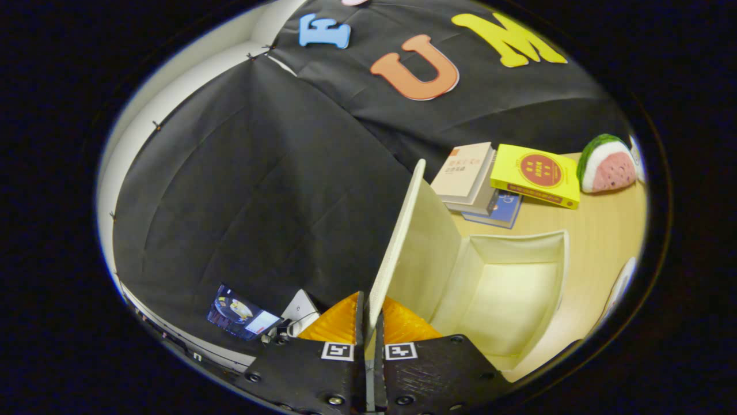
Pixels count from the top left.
distance between the storage box @ (506, 300) and the spot at pixel (490, 114):
0.70 m
the storage box @ (506, 300) depth:
0.28 m
nearer to lens (the spot at pixel (257, 240) / the spot at pixel (490, 114)):
The spot at pixel (490, 114)
sensor-to-spot at pixel (521, 187) distance:
0.37 m
the spot at pixel (354, 223) depth:
0.93 m
the spot at pixel (339, 209) vs the spot at pixel (395, 84) farther:
The spot at pixel (339, 209)
measured depth of the spot at pixel (235, 274):
0.67 m
